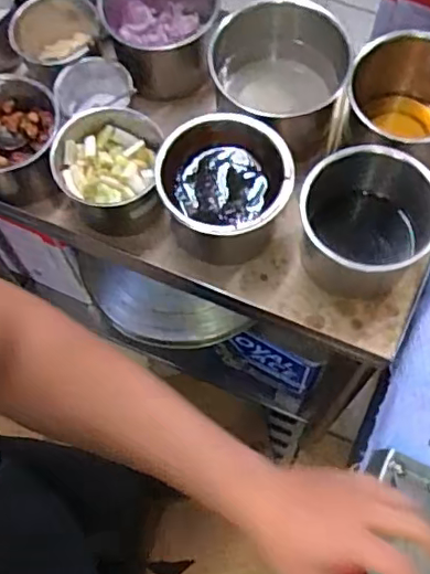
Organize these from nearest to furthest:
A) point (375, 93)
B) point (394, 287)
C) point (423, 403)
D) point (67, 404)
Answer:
point (67, 404) < point (423, 403) < point (394, 287) < point (375, 93)

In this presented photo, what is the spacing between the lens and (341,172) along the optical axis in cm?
76.9

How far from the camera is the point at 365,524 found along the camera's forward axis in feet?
1.47

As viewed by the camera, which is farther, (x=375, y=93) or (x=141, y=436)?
(x=375, y=93)

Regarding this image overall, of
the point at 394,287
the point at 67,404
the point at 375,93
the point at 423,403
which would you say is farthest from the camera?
the point at 375,93

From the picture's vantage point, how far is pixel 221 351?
116.0 centimetres

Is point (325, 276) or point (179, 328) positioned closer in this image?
point (325, 276)

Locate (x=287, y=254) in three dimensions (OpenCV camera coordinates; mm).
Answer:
(91, -40, 801)

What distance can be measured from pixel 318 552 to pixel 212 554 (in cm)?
99.1

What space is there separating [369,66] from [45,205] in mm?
462

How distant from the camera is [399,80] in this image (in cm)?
85.5

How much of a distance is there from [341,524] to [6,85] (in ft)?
2.21

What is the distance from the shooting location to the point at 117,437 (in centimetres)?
43.9

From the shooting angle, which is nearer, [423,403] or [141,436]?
[141,436]

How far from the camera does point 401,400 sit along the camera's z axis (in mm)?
712

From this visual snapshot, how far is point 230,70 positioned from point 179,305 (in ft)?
1.10

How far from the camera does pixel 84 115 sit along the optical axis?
80.5 cm

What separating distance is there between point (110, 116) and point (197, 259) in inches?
8.24

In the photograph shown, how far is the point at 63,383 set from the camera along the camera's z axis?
0.42 metres

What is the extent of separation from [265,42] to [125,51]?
187mm

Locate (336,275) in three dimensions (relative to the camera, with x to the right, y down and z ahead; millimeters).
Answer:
(153, -13, 796)

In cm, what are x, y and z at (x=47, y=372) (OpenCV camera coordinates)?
(-11.3, 5.8, 41.7)

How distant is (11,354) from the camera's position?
0.40m
